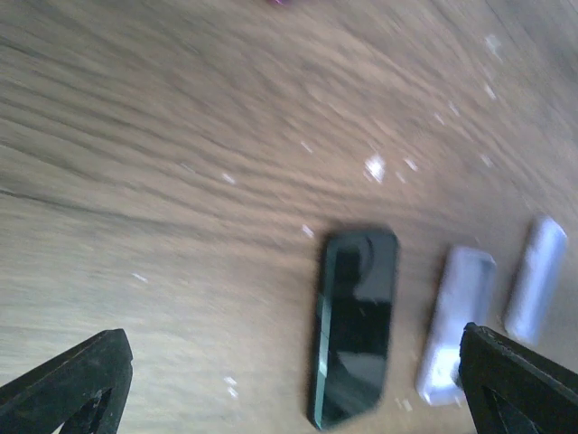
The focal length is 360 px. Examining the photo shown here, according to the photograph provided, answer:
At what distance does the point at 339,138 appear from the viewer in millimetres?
251

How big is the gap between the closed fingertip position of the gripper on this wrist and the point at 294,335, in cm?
16.4

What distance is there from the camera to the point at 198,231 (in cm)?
20.3

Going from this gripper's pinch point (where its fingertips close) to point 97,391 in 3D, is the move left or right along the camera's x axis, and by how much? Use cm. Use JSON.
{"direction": "left", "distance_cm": 4.5}

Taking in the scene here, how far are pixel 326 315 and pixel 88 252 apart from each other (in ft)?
0.51

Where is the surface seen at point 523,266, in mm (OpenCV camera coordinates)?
(287, 57, 436)

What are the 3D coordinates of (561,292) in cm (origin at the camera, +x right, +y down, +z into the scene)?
(40.1, 10.8, 52.2)

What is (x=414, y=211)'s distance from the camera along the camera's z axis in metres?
0.31

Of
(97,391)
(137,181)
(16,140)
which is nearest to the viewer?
(97,391)

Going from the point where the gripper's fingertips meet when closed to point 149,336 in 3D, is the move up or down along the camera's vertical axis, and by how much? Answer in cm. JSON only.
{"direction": "down", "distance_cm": 3.0}

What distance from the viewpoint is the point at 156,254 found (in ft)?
0.63

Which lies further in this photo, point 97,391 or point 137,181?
point 137,181

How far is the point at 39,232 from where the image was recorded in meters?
0.16

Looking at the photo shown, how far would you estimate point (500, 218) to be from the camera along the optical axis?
394mm

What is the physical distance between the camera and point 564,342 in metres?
0.56

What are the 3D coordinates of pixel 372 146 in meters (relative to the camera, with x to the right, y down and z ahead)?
(0.061, -0.057, 0.270)

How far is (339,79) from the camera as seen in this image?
9.65 inches

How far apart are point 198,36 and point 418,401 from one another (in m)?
0.37

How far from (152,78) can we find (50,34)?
0.04 metres

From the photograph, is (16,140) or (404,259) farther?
(404,259)

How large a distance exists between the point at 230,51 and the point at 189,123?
4.9 centimetres

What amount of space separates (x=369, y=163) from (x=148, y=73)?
0.539 ft

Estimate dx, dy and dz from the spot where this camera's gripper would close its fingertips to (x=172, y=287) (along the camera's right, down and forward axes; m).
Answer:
(-0.069, 0.003, 0.104)

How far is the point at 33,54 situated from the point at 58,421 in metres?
0.15

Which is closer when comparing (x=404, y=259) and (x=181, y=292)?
(x=181, y=292)

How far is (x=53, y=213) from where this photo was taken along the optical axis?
0.16m

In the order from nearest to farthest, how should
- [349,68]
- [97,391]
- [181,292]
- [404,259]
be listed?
1. [97,391]
2. [181,292]
3. [349,68]
4. [404,259]
